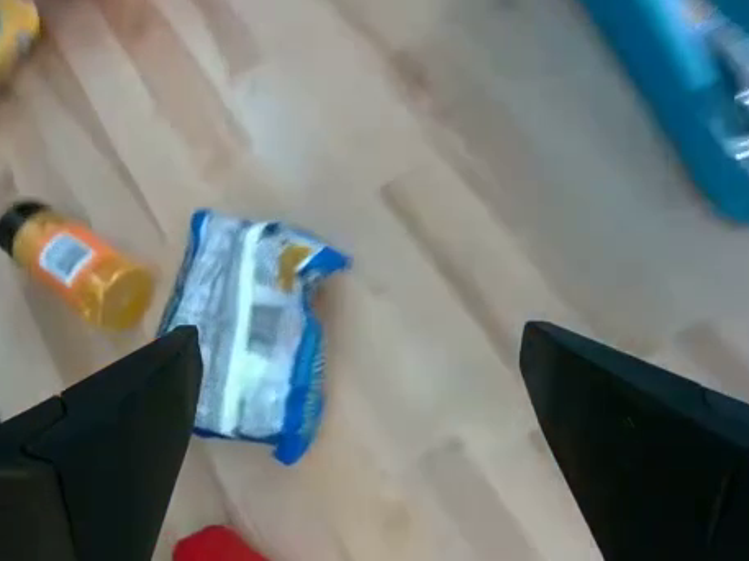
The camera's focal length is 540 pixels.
If something struck the blue snack bag seen at (256,264) on its left as seen in the photo, would the blue snack bag seen at (256,264) move toward the edge or the middle of the frame?
(1) the edge
(2) the middle
=> 2
Suppose a robot must pull the blue snack bag seen at (256,264), not push it, so it lines up with the image centre. Which side of the blue snack bag seen at (256,264) should the gripper hold, left or right?
(1) left
(2) right
=> 2
